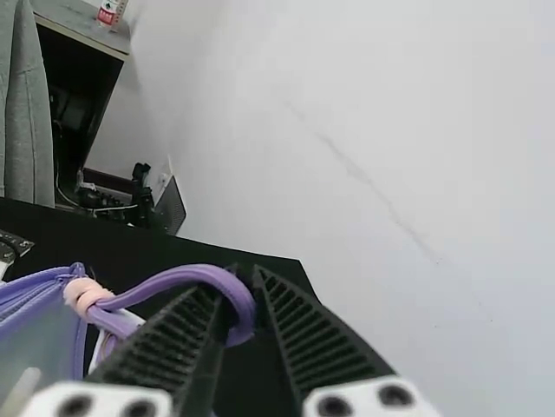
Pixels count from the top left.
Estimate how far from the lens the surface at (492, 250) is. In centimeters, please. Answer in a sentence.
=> The surface at (492, 250) appears at a camera distance of 54.4 cm.
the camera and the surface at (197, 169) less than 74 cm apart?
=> no
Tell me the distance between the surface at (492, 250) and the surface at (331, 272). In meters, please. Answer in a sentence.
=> Measured in 3D, the distance from the surface at (492, 250) to the surface at (331, 272) is 0.304 m.
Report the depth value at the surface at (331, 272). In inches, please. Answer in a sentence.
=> Looking through the camera, the surface at (331, 272) is about 30.5 in away.
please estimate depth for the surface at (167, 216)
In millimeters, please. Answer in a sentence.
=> The depth of the surface at (167, 216) is 1573 mm.
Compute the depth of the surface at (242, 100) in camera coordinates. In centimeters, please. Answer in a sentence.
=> The surface at (242, 100) is at a depth of 128.6 cm.
